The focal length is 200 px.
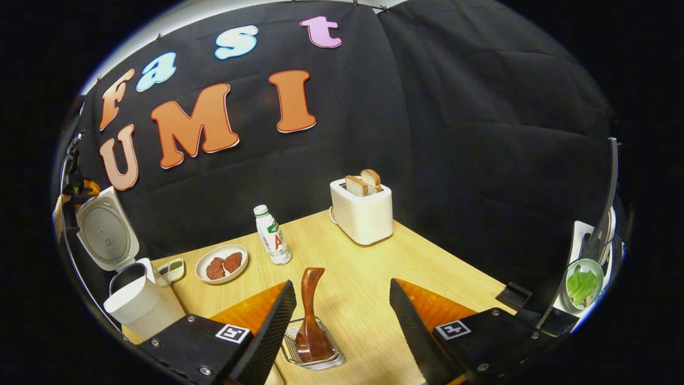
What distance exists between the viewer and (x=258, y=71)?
59.5cm

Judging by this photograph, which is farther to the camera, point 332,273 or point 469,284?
point 332,273

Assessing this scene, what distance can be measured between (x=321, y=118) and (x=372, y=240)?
58.1cm

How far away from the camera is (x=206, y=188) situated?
660 millimetres

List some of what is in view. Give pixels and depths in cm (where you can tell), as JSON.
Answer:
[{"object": "small dish", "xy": [173, 270]}, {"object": "wire chopstick holder", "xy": [313, 360]}, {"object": "white toaster", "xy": [362, 215], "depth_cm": 49.8}, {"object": "plate", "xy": [221, 264], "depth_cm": 51.7}, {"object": "small white bottle", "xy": [272, 235], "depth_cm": 48.9}, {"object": "open rice cooker", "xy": [129, 281]}]

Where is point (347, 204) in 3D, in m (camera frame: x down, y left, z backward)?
(0.036, -0.015, -0.528)

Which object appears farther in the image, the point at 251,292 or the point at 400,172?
the point at 400,172

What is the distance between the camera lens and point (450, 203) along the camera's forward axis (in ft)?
2.614

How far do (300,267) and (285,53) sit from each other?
91.8cm

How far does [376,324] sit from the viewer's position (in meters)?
0.286

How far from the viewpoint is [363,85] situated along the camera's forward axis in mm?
771

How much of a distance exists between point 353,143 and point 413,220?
1.958 ft

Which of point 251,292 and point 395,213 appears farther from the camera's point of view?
point 395,213

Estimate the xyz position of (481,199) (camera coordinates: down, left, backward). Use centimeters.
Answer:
(2.7, -57.0, -65.4)

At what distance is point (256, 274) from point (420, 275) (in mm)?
441

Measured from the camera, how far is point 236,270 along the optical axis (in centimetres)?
46.7

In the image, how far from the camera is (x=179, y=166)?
580mm

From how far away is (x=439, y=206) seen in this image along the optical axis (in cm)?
86.3
